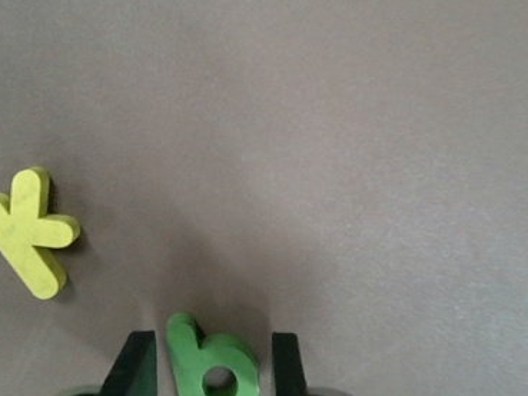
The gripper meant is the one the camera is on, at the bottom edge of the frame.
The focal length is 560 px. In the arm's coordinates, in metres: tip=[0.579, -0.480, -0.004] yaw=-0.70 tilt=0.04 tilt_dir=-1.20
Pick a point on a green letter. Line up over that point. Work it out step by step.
Green letter: at (209, 372)
Going straight down, the gripper lands at: (211, 384)
Error right in the picture ≈ -0.001 m
Error up in the picture ≈ 0.004 m
Picture right, in the arm's axes = (cos(yaw), sin(yaw)) = (cos(-0.70), sin(-0.70)) = (0.765, -0.644)
Picture up, in the arm's axes = (-sin(yaw), cos(yaw)) = (0.644, 0.765)
Move = error right × picture right + error up × picture up = -0.001 × (0.765, -0.644) + 0.004 × (0.644, 0.765) = (0.002, 0.004) m
New position = tip + move = (0.579, -0.480) + (0.002, 0.004) = (0.581, -0.476) m
Length of the move = √(0.002² + 0.004²) = 0.004 m
Lined up already (within 0.02 m)? 0.004 < 0.02, so yes
